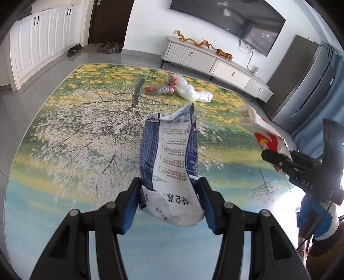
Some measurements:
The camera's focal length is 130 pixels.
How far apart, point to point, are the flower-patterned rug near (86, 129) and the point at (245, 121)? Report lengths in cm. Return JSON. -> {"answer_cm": 23.2}
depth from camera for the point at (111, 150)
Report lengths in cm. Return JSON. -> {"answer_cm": 16.9}
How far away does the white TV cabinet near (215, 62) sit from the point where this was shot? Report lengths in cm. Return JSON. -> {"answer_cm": 136.4}
